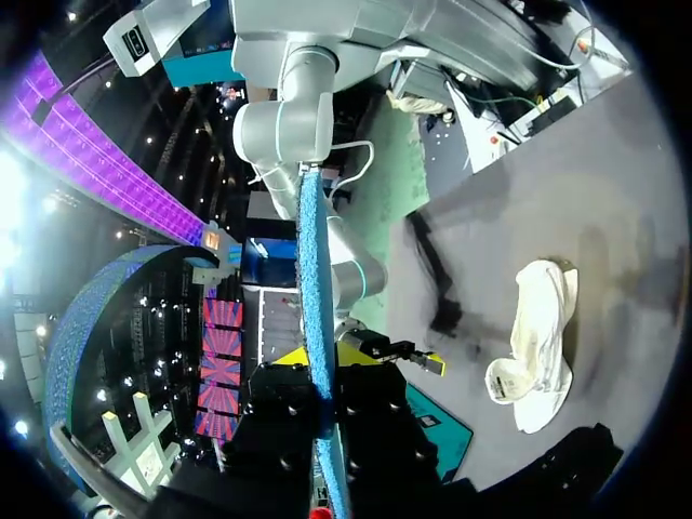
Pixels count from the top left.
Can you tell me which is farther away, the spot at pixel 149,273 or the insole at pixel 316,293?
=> The spot at pixel 149,273.
